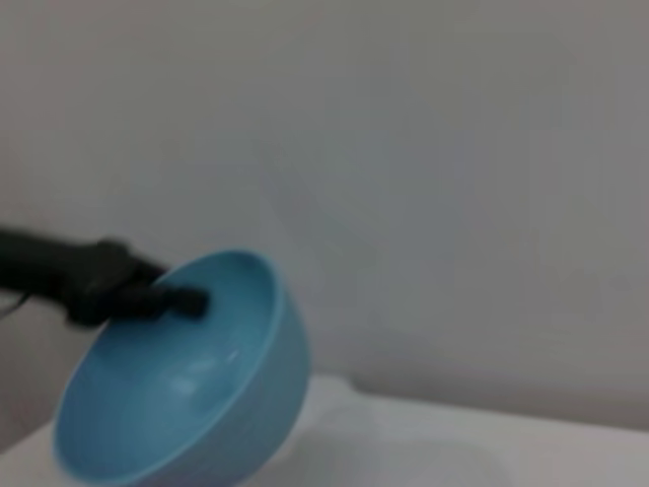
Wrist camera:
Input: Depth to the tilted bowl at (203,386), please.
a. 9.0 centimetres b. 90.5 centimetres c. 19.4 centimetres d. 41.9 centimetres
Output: d
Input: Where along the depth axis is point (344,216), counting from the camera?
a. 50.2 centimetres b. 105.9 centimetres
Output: a
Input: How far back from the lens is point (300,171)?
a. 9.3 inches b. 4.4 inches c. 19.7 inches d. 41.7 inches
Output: c
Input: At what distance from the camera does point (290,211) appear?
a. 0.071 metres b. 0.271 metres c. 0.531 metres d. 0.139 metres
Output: c
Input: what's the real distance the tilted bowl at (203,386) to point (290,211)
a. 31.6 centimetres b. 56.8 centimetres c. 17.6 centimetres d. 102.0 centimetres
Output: c
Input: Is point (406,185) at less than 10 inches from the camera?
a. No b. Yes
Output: a
